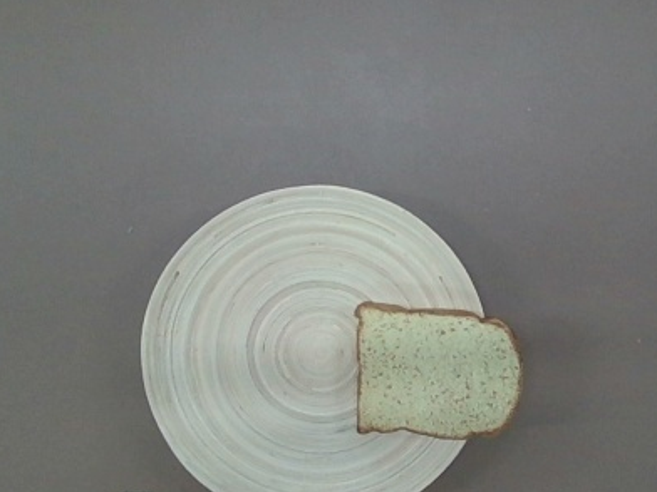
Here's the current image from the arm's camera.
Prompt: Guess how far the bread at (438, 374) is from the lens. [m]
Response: approx. 0.541 m

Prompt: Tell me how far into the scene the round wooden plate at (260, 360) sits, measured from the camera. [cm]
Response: approx. 59.1 cm

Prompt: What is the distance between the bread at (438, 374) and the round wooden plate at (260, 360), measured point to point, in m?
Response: approx. 0.161 m

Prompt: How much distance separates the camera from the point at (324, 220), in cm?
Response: approx. 56.1 cm

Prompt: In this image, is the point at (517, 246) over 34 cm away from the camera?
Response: yes

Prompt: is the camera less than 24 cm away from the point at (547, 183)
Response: no

